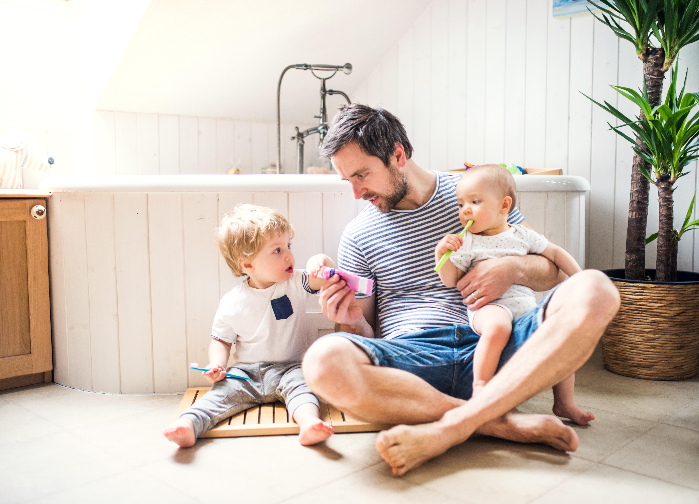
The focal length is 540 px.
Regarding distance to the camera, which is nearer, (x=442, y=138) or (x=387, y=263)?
(x=387, y=263)

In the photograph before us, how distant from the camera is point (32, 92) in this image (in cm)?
252

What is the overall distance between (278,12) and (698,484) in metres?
2.31

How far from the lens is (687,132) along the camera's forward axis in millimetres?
1642

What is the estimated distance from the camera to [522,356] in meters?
1.09

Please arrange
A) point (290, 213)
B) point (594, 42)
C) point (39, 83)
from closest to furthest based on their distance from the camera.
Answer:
point (290, 213) → point (594, 42) → point (39, 83)

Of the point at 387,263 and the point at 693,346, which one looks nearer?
the point at 387,263

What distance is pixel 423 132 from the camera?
2.82 meters

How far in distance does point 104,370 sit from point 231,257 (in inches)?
22.3

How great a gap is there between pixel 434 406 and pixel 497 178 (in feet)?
1.80

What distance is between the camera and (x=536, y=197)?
1762 millimetres

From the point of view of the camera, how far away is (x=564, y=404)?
4.38ft

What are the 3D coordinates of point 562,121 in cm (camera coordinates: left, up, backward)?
(-90, 55, -227)

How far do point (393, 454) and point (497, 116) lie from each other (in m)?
1.87

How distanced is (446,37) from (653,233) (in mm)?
1353

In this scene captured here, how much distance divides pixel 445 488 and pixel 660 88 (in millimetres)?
1452

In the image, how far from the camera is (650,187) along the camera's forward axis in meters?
2.02

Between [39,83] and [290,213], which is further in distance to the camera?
[39,83]

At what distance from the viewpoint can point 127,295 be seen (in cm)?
161

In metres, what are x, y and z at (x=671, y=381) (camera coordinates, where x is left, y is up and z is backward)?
(-1.04, -0.42, -1.73)

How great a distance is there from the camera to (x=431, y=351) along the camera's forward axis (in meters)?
1.24

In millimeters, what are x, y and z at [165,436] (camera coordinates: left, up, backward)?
(433, -433, -1261)

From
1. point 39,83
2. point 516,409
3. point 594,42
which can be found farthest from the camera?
point 39,83
